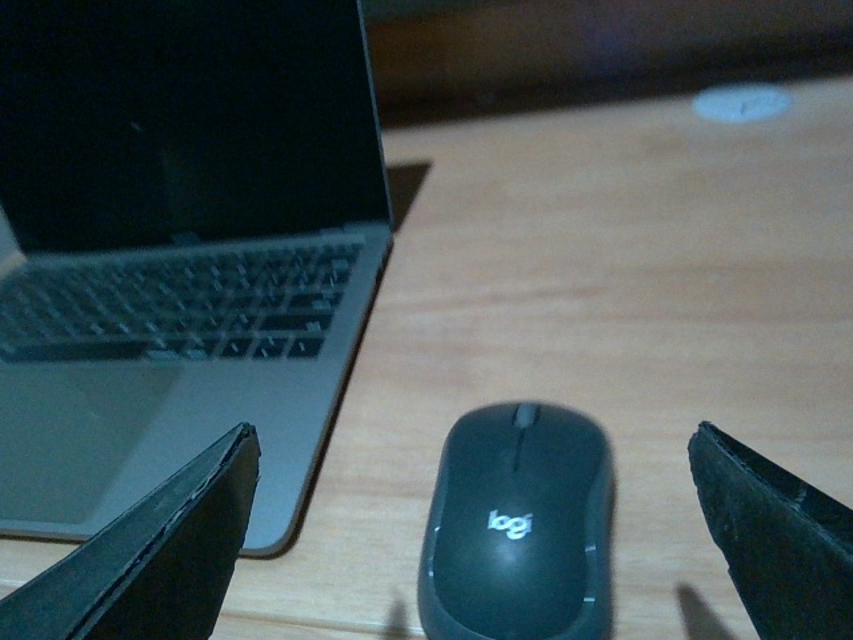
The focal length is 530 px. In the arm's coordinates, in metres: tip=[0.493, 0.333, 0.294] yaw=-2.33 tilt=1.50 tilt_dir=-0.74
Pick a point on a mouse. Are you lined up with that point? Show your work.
Mouse: at (516, 523)
Where the gripper would land if it went straight down: (506, 618)
Error right in the image ~ 0.007 m
Error up in the image ~ 0.023 m
Image right, in the arm's axes = (cos(yaw), sin(yaw)) = (cos(-2.33), sin(-2.33)) = (-0.688, -0.725)
Image up, in the arm's axes = (-sin(yaw), cos(yaw)) = (0.725, -0.688)
Move = error right * image right + error up * image up = 0.007 * (-0.688, -0.725) + 0.023 * (0.725, -0.688) = (0.012, -0.021) m
New position = tip + move = (0.493, 0.333) + (0.012, -0.021) = (0.505, 0.312) m
Length of the move = sqrt(0.012**2 + (-0.021)**2) = 0.024 m
Lined up (within 0.02 m)? 0.024 >= 0.02, so no
